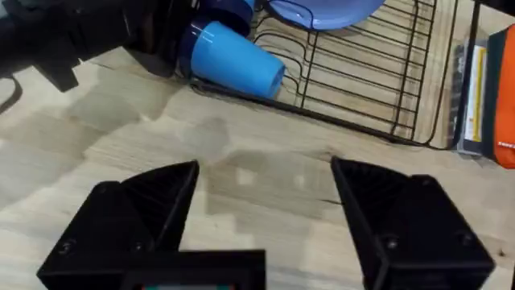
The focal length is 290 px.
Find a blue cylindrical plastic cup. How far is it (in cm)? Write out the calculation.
Pixel: (219, 56)
Edge pixels: (181, 42), (283, 72)
Apparent size = sqrt((283 - 181)**2 + (72 - 42)**2) = 106 px
Actual size ~ 12.9 cm
Distance from the camera = focal length * actual size / apparent size = 290 * 12.9 / 106 = 35.3 cm
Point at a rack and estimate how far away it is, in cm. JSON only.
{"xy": [356, 87], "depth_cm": 48.0}
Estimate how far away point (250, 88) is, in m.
0.358
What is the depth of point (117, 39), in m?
0.243
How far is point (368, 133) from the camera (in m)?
0.470
